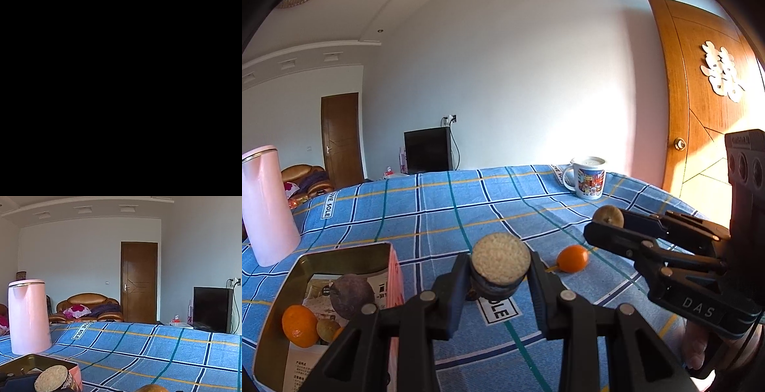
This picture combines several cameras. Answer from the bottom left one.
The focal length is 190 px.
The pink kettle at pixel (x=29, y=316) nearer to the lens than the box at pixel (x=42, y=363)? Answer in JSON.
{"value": false}
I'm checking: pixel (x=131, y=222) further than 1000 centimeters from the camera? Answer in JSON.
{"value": false}
